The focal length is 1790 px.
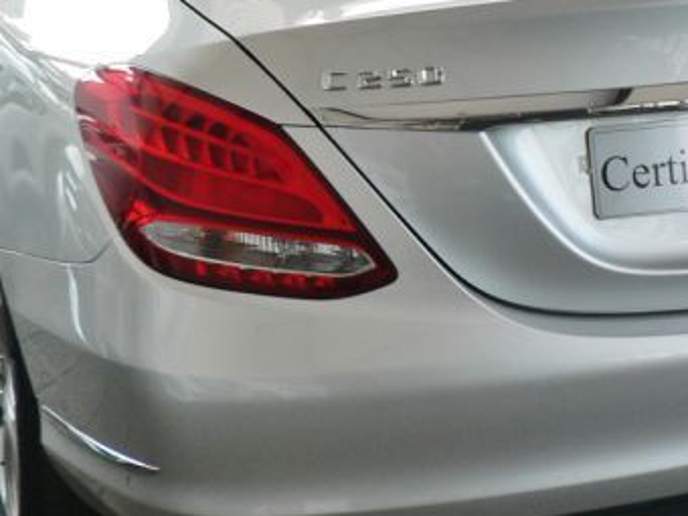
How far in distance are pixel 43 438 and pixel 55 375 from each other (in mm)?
163

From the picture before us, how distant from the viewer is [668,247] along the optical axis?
2269 millimetres

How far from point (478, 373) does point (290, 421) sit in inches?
9.4

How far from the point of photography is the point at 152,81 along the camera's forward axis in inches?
91.3

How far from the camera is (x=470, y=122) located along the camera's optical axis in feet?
7.21

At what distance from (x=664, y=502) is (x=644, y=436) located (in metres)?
0.11

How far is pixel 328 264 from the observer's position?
2.23 meters

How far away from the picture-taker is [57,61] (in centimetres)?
261

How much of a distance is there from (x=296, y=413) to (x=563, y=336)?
34cm

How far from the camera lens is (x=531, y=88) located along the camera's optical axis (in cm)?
221

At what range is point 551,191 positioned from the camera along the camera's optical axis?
223cm

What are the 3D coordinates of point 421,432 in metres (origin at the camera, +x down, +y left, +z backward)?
(0.21, -0.10, -2.22)

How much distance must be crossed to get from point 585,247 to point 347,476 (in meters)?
0.41

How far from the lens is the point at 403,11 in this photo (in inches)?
89.4

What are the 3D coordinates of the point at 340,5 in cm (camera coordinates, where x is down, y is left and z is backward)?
(-33, 0, -232)

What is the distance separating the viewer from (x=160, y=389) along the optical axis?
2.28m

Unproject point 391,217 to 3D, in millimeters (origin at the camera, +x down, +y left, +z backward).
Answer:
(-50, -59, -2212)

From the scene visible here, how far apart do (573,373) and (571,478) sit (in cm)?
14
